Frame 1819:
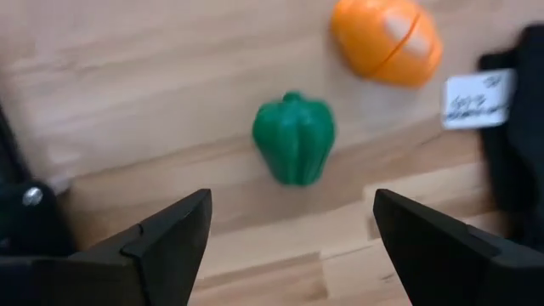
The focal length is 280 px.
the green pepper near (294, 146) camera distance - 15 centimetres
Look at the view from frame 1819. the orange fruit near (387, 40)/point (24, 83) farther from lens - point (24, 83)
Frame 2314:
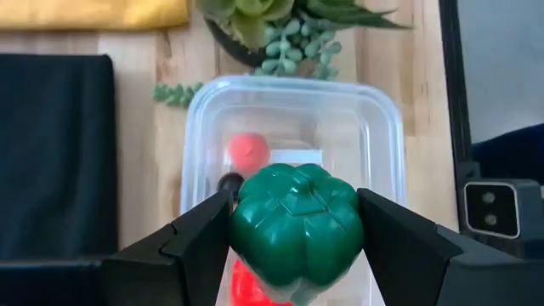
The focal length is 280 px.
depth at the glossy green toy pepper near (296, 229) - 8 centimetres
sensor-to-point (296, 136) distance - 25 centimetres
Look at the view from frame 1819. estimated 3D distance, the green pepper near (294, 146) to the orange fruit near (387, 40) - 8 centimetres
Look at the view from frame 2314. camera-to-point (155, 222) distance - 22 centimetres
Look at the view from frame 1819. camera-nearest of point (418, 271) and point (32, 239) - point (418, 271)
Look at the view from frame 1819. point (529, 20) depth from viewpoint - 19 centimetres
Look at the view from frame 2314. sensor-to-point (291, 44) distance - 19 centimetres
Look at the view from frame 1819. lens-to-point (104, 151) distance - 19 centimetres
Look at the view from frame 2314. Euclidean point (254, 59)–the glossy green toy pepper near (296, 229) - 14 centimetres
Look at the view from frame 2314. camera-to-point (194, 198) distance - 14 centimetres
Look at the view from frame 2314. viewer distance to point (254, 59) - 19 centimetres
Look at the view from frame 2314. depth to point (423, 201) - 26 centimetres
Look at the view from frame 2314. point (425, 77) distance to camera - 27 centimetres
